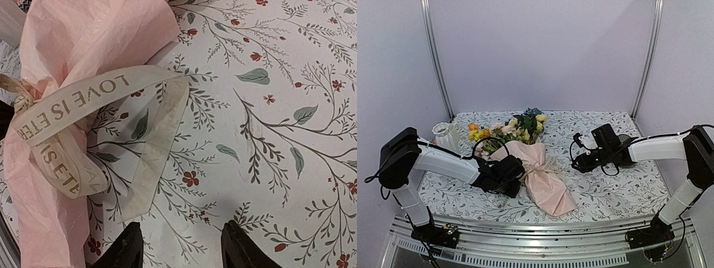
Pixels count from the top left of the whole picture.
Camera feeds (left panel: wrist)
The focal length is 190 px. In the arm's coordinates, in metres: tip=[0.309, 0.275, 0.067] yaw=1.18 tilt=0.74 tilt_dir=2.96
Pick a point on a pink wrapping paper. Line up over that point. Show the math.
Pink wrapping paper: at (67, 33)
Where the gripper would land: (194, 214)
Error right in the image: about -0.097 m
Error up in the image: about 0.151 m
Image right, in the arm's axes = (cos(yaw), sin(yaw)) = (cos(1.18), sin(1.18)) = (0.381, 0.925)
Image up, in the arm's axes = (-sin(yaw), cos(yaw)) = (-0.925, 0.381)
Move = error right * image right + error up * image up = -0.097 * (0.381, 0.925) + 0.151 * (-0.925, 0.381) = (-0.177, -0.032) m
Target = tip + move = (0.309, 0.275) + (-0.177, -0.032) = (0.132, 0.243) m
Distance to move = sqrt((-0.177)^2 + (-0.032)^2) = 0.180 m
Lined up to begin with (within 0.02 m)? 0.180 >= 0.02, so no
